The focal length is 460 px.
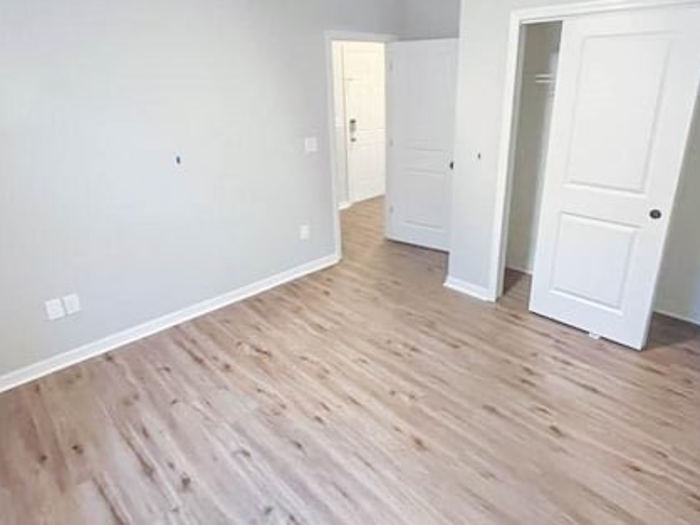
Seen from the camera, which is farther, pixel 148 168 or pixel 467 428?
pixel 148 168

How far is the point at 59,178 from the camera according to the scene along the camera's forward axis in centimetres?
255

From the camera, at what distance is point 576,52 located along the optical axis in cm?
246

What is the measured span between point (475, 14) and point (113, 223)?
2.62 meters

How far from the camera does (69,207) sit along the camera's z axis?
2.63 meters

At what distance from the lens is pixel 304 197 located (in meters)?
3.75

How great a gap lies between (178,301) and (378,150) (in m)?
3.68

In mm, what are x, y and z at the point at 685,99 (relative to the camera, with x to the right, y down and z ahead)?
(1700, -827, 2152)

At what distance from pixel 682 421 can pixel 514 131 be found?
73.9 inches

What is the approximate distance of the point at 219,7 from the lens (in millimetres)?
2845

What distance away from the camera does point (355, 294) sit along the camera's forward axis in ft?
11.8

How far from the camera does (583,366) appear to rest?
8.60 feet

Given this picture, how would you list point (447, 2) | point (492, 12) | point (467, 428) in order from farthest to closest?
point (447, 2)
point (492, 12)
point (467, 428)

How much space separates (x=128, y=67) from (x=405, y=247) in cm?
281

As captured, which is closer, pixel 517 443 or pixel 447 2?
pixel 517 443

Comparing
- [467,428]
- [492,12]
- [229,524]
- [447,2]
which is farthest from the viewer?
[447,2]

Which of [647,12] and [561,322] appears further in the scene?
[561,322]

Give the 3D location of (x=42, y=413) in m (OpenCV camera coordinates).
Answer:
(-1.55, 0.75, 2.47)

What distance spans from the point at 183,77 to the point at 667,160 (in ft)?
9.31

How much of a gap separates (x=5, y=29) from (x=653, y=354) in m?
3.89

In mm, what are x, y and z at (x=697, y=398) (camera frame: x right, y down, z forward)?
(1816, 700, 2332)

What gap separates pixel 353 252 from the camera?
14.4ft

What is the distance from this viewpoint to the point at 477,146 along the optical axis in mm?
3086
